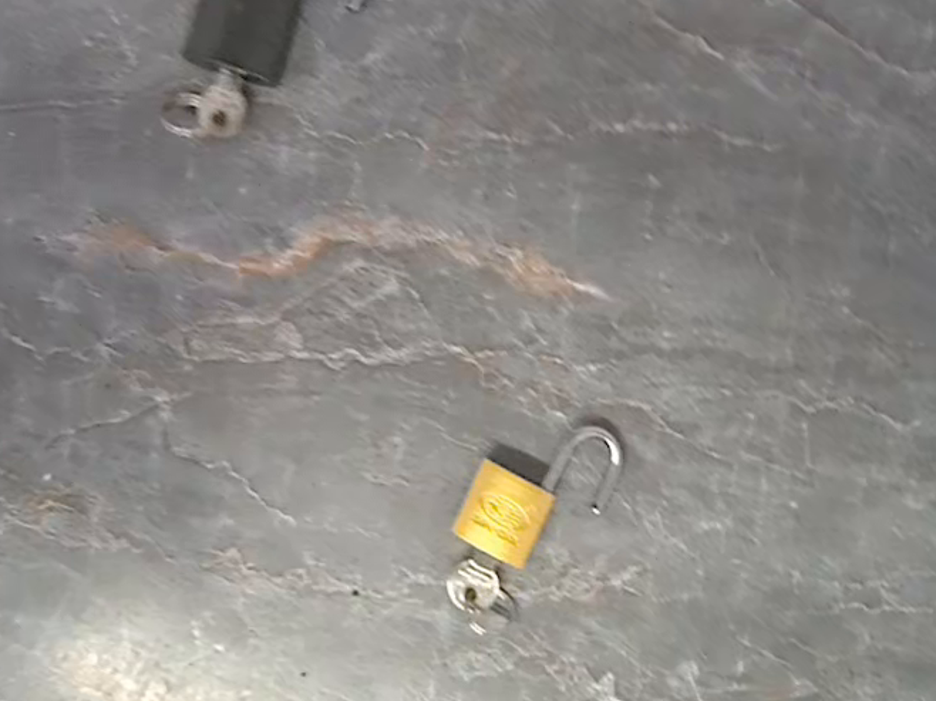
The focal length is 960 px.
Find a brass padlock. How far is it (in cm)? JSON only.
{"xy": [512, 506], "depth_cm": 29.3}
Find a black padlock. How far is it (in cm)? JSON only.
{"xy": [246, 9], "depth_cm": 31.1}
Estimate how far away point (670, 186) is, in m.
0.300
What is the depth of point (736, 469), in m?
0.294
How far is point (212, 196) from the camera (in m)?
0.322
